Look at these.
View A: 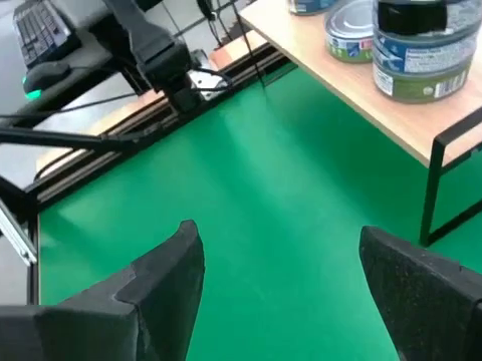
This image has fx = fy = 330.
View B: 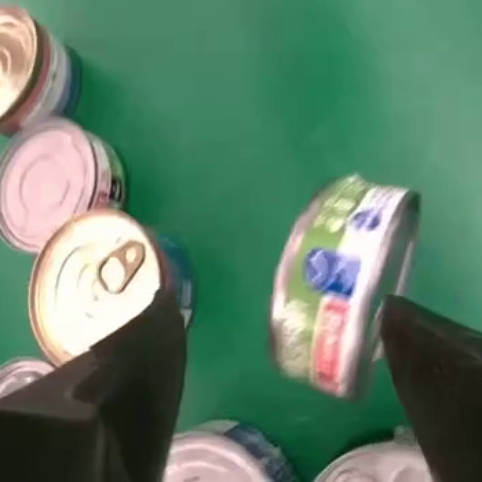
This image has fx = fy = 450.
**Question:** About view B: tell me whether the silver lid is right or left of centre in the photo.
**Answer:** left

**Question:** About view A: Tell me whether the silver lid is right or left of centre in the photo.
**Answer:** right

